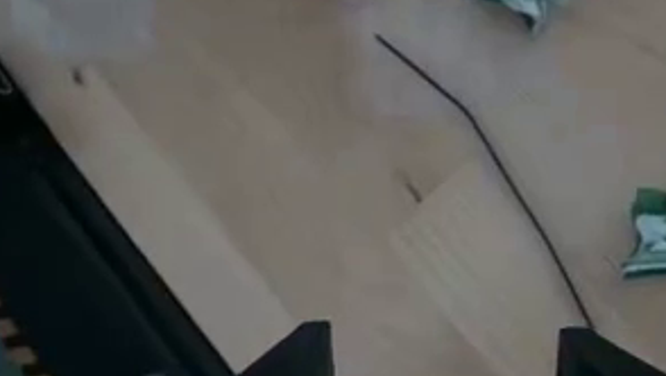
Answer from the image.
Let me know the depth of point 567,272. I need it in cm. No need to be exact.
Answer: around 24 centimeters
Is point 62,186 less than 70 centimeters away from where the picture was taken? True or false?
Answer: true
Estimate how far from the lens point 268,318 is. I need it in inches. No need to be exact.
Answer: around 11 inches
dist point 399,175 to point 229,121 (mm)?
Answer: around 73 millimeters
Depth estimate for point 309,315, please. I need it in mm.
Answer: around 274 millimeters
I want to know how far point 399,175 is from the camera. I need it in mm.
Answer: around 269 millimeters
